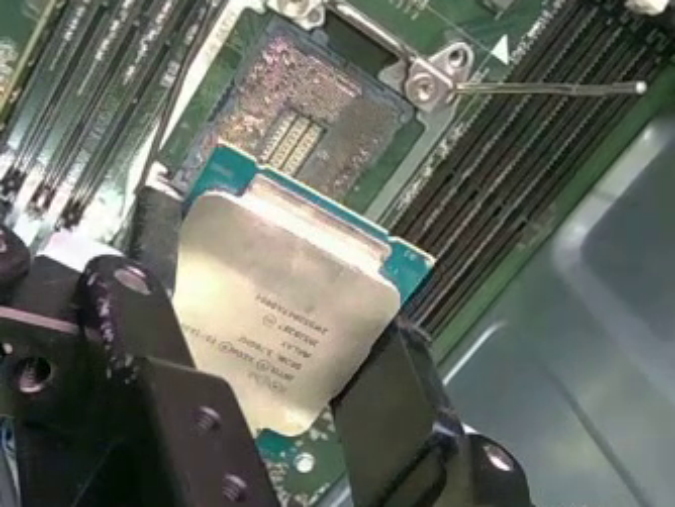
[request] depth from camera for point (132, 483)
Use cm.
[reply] 8.2 centimeters
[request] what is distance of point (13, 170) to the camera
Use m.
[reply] 0.242 meters
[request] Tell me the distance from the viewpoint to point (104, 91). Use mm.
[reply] 239 millimeters
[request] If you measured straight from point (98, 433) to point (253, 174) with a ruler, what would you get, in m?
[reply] 0.060 meters
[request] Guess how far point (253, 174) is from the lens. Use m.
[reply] 0.139 meters
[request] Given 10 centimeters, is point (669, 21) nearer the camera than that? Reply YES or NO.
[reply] NO
